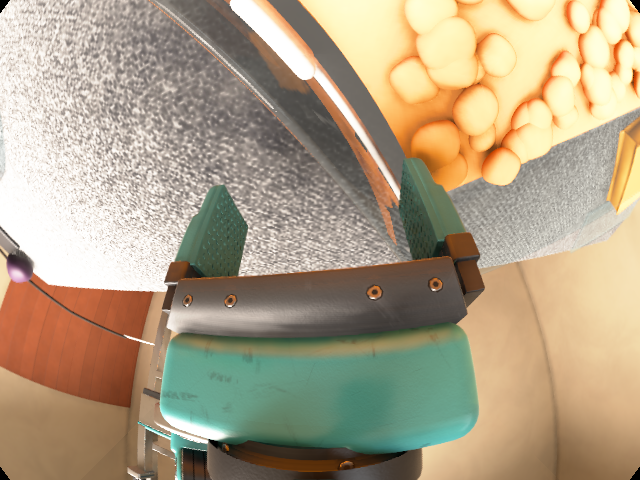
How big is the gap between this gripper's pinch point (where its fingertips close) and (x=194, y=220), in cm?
6.6

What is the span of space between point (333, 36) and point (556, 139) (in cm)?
18.3

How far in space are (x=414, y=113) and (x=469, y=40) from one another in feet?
0.183

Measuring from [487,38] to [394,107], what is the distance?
7.0cm

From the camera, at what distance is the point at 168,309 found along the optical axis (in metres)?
0.077

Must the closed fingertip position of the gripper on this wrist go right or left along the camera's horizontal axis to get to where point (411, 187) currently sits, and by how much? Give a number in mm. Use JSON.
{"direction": "right", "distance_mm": 44}

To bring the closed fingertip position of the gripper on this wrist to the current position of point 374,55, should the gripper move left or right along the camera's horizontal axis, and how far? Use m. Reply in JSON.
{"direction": "right", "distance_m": 0.029}

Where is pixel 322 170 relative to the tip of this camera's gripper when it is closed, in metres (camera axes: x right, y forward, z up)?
(0.005, 0.057, 0.031)

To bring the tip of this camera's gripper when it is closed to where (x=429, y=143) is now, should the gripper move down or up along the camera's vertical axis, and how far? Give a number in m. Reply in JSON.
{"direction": "up", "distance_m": 0.027}

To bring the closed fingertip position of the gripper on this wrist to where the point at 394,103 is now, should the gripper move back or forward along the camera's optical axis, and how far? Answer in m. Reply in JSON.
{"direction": "back", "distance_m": 0.018}

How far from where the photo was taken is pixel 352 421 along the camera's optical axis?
0.043m

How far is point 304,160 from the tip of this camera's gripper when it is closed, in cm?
6.2

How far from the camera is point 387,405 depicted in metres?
0.044

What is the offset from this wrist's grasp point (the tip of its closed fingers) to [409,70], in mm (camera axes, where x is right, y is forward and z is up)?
(46, -41, 57)

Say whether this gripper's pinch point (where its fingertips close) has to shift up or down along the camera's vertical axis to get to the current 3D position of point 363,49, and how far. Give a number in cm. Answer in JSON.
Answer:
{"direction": "up", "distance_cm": 6.8}

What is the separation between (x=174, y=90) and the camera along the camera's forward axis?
4.75 inches

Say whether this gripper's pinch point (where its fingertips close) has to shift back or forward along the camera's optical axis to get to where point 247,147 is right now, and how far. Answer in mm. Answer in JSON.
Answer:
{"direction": "forward", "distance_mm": 37}

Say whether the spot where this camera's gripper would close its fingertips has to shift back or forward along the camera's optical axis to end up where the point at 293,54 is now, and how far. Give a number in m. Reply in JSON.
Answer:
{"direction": "back", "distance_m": 0.053}

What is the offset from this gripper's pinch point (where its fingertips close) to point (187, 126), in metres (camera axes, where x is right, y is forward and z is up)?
(-0.098, 0.017, 0.061)

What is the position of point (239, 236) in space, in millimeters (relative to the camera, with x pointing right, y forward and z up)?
(-47, 133, 2)
